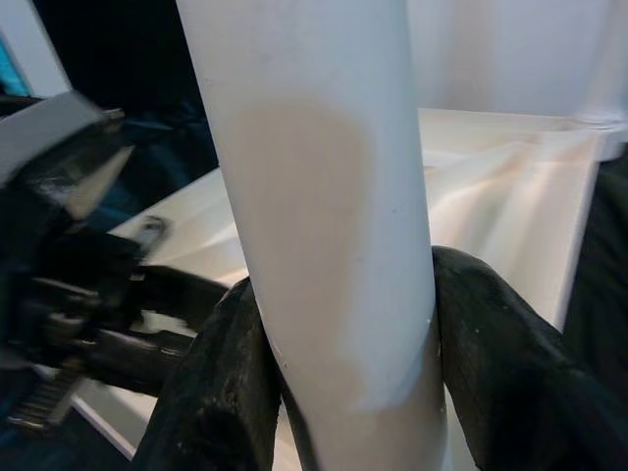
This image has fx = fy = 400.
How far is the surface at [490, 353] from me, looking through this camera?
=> 2.4 inches.
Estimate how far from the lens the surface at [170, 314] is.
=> 6.2 inches.
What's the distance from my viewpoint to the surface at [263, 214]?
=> 2.5 inches.
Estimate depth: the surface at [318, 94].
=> 2.2 inches.
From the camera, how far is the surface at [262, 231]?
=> 2.5 inches.
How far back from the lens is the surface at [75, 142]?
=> 4.2 inches.
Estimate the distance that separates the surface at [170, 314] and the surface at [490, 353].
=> 5.1 inches.
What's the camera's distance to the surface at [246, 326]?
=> 2.7 inches.
